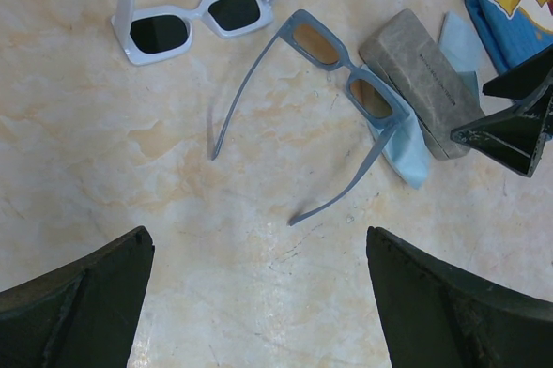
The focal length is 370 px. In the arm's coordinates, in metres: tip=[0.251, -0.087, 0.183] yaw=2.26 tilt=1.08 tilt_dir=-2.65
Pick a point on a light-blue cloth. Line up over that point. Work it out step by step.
Light-blue cloth: pixel (406, 152)
Where the gripper would land: (191, 245)
Error right in the picture ≈ 0.216 m
Error up in the picture ≈ 0.097 m
Picture right, in the arm's axes = (cos(yaw), sin(yaw)) = (cos(2.26), sin(2.26)) = (-0.636, 0.772)
Picture up, in the arm's axes = (-sin(yaw), cos(yaw)) = (-0.772, -0.636)
Move = error right × picture right + error up × picture up = 0.216 × (-0.636, 0.772) + 0.097 × (-0.772, -0.636) = (-0.212, 0.105) m
New position = tip + move = (0.251, -0.087) + (-0.212, 0.105) = (0.039, 0.018) m
Distance to move = √((-0.212)² + 0.105²) = 0.237 m
Lined up to begin with (within 0.02 m)? 0.237 ≥ 0.02, so no
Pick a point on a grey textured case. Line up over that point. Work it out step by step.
Grey textured case: pixel (401, 53)
Where the gripper would land: (191, 245)
Error right in the picture ≈ 0.196 m
Error up in the picture ≈ 0.191 m
Picture right, in the arm's axes = (cos(yaw), sin(yaw)) = (cos(2.26), sin(2.26)) = (-0.636, 0.772)
Picture up, in the arm's axes = (-sin(yaw), cos(yaw)) = (-0.772, -0.636)
Move = error right × picture right + error up × picture up = 0.196 × (-0.636, 0.772) + 0.191 × (-0.772, -0.636) = (-0.272, 0.030) m
New position = tip + move = (0.251, -0.087) + (-0.272, 0.030) = (-0.021, -0.057) m
Distance to move = √((-0.272)² + 0.030²) = 0.274 m
Lined up to begin with (within 0.02 m)? 0.274 ≥ 0.02, so no
